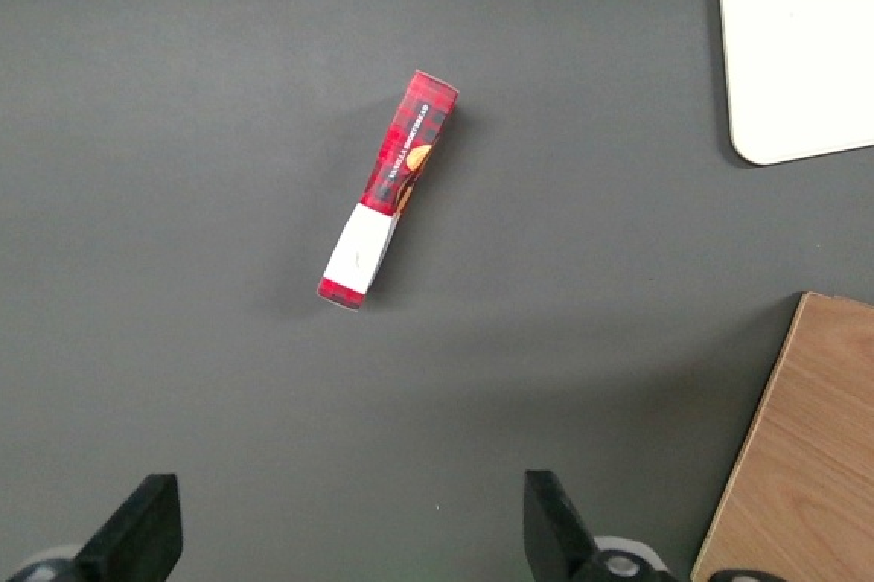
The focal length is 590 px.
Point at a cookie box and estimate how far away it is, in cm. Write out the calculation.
Position in the image: (390, 191)
Opposite edges: (335, 302), (438, 80)
Apparent size = √((438 − 335)² + (302 − 80)²) = 245 px
Physical size ≈ 21.3 cm
Depth = focal length × physical size / apparent size = 590 × 21.3 / 245 = 51.3 cm
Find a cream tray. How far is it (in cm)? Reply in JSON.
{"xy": [797, 35], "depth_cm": 56.5}
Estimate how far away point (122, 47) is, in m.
0.591
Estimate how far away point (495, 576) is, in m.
0.690
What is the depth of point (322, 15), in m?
0.578
